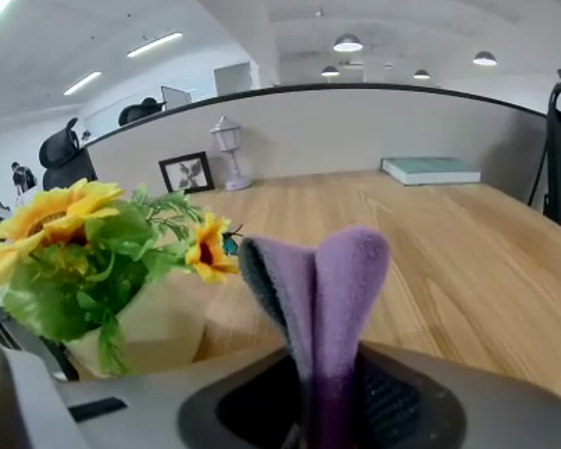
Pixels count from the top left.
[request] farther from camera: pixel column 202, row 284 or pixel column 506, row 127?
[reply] pixel column 506, row 127
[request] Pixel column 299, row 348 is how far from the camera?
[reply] 80 mm
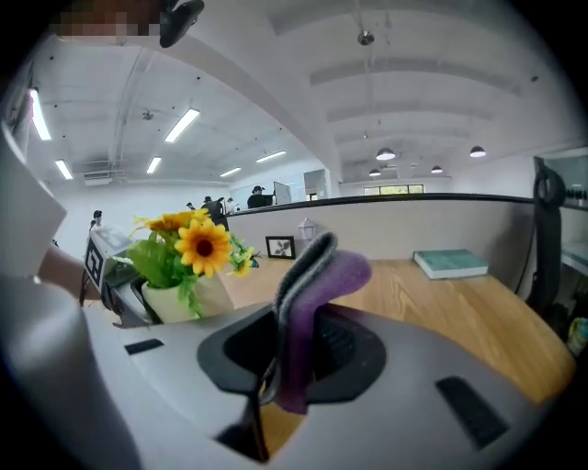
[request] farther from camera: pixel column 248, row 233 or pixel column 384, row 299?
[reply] pixel column 248, row 233
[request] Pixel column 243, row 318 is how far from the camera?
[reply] 72 mm
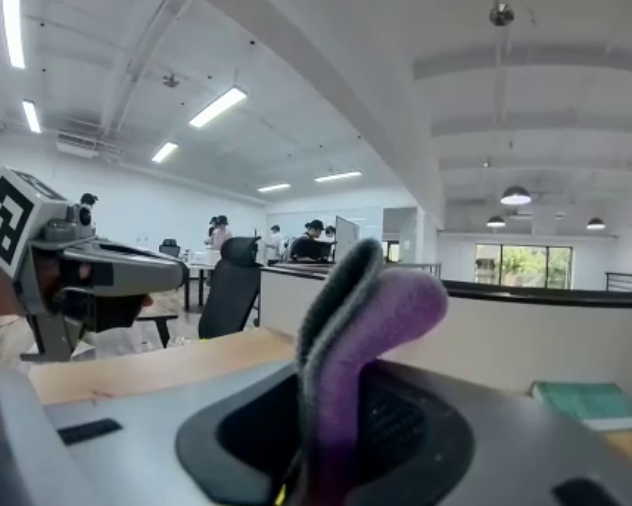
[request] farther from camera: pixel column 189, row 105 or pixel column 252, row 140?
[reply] pixel column 252, row 140
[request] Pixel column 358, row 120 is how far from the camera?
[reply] 1598 mm
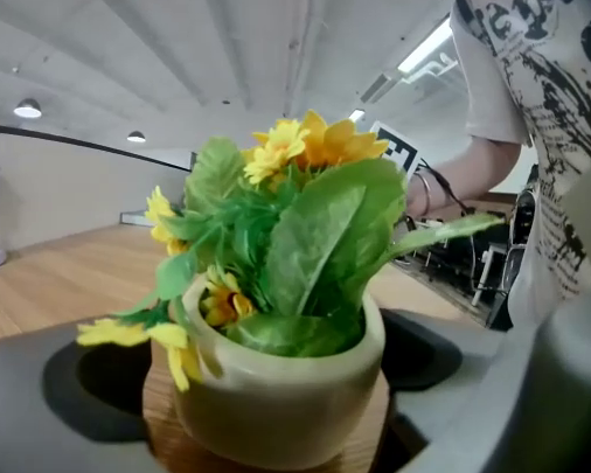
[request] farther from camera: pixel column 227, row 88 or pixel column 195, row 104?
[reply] pixel column 195, row 104
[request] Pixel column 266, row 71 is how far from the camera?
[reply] 2815 mm
